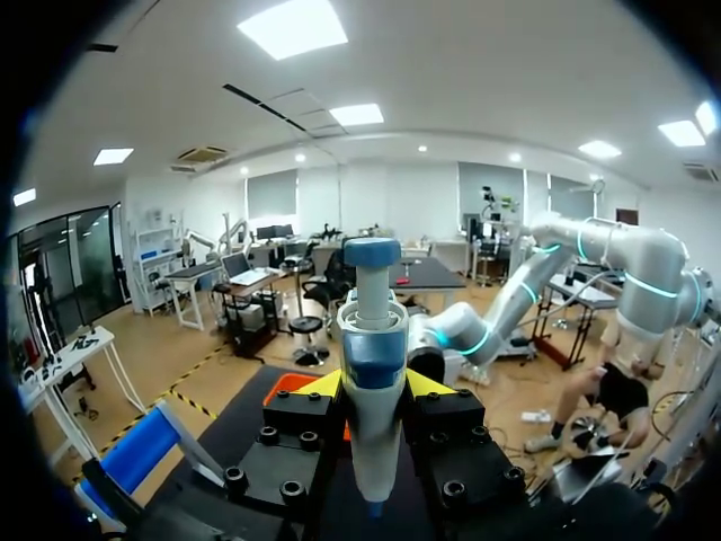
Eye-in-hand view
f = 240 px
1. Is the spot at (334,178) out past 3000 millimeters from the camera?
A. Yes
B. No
A
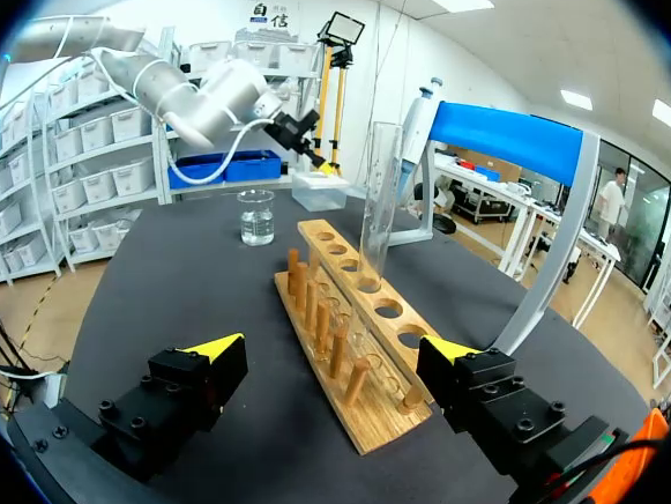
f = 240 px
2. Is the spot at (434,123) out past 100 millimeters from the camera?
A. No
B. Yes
B
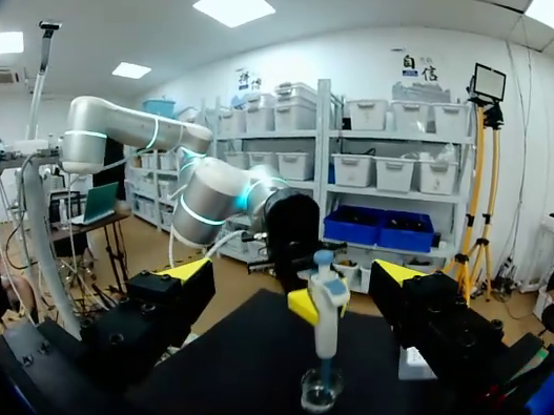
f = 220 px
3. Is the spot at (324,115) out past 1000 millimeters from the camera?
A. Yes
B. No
A
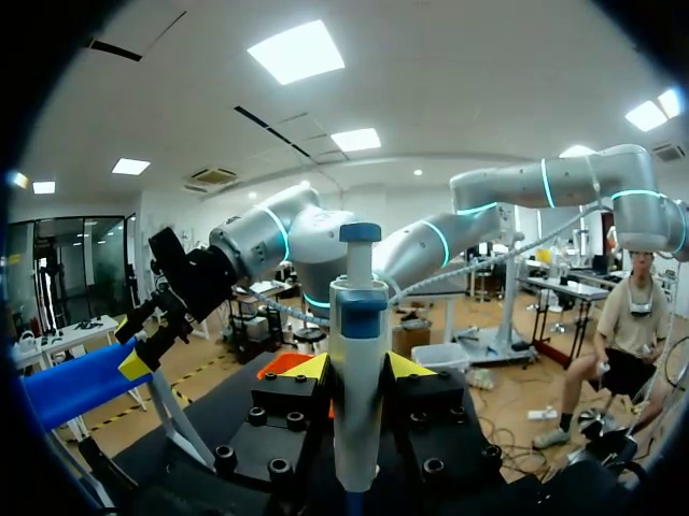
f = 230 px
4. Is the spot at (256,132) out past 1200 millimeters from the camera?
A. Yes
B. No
A
